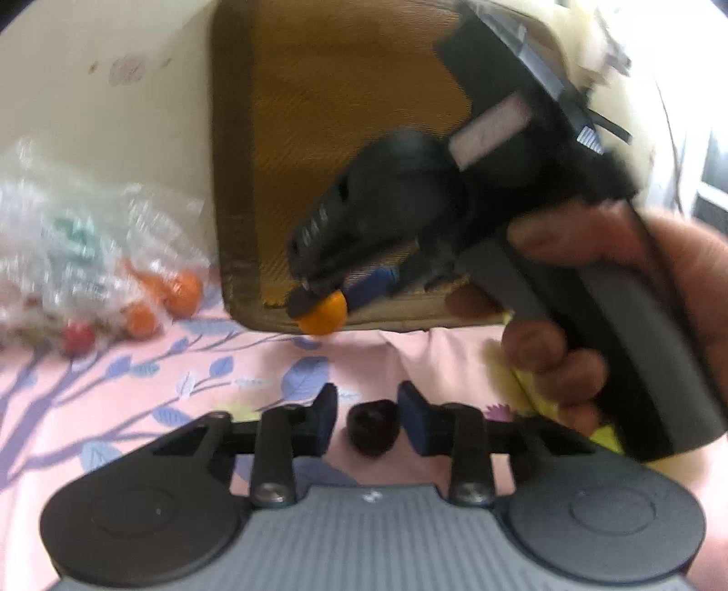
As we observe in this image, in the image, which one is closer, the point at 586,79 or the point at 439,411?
the point at 439,411

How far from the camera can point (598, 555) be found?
0.033 meters

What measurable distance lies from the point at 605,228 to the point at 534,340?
0.115ft

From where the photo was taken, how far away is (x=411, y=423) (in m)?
0.119

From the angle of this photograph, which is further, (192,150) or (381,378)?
(192,150)

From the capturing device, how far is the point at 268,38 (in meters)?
0.193

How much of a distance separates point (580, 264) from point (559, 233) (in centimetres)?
1.0

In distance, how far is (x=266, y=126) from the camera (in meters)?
0.235

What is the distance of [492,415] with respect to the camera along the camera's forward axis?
189 mm

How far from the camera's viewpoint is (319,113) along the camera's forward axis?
0.239 metres

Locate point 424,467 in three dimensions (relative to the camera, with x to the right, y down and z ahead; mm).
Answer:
(26, 77, 154)

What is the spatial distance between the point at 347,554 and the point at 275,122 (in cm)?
28.1

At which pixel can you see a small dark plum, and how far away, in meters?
[372,430], 0.148 meters

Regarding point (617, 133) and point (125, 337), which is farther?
point (617, 133)

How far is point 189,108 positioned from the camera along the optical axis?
212mm

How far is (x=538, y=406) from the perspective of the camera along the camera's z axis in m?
0.196

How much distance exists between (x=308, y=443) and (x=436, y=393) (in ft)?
0.376

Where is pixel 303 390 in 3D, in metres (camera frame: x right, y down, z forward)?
(-0.041, 0.046, 0.194)
